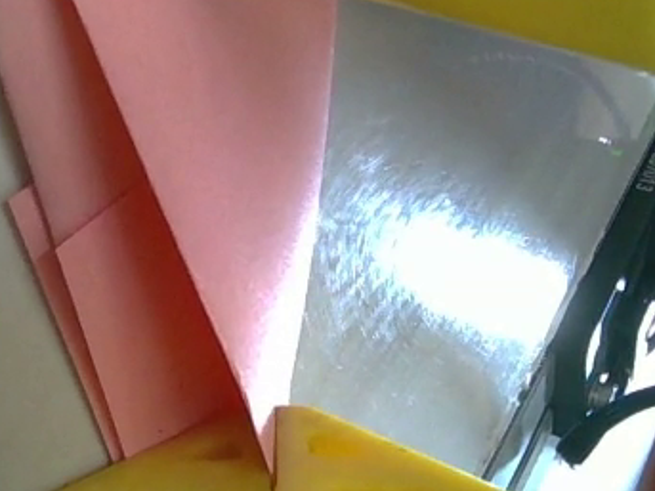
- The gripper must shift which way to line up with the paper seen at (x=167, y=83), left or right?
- left
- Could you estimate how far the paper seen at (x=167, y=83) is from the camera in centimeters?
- 6.8 cm
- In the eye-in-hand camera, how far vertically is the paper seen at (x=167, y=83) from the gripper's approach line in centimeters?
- up by 5.0 cm
